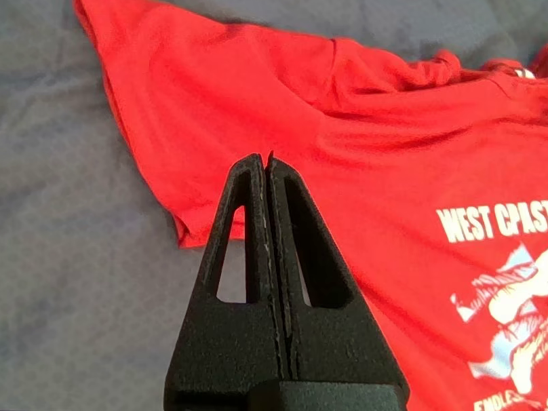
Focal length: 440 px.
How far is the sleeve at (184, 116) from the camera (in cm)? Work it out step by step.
Real size: about 11.6 cm
Endpoints: (164, 207), (206, 18)
Size in pixels = sqrt((206 - 164)^2 + (207 - 18)^2) = 194 px
Distance = focal length * real size / size in pixels = 440 * 11.6 / 194 = 26.3 cm
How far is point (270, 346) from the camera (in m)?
0.076
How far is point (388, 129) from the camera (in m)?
0.298
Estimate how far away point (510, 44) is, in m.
0.373
